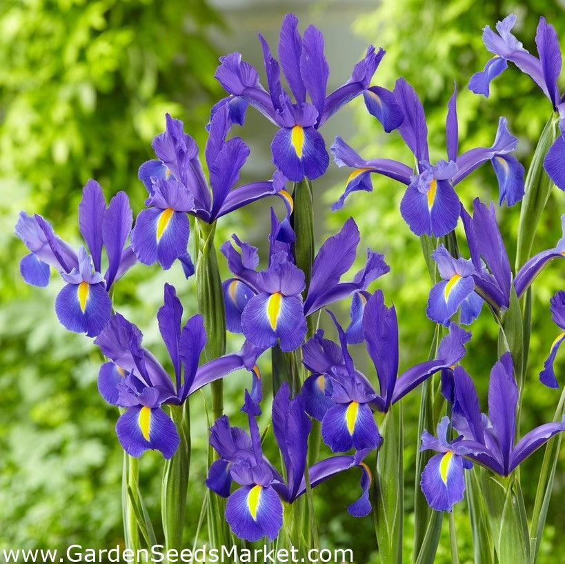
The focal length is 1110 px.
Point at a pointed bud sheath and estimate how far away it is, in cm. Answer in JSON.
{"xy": [211, 303], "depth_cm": 57.9}
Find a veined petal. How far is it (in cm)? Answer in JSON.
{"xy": [314, 68], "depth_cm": 56.3}
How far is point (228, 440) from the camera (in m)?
0.560
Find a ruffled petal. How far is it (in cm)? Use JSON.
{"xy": [147, 431], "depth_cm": 54.2}
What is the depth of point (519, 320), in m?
0.584
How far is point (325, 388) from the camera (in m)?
0.573
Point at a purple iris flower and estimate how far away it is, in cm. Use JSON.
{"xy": [430, 178], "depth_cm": 56.1}
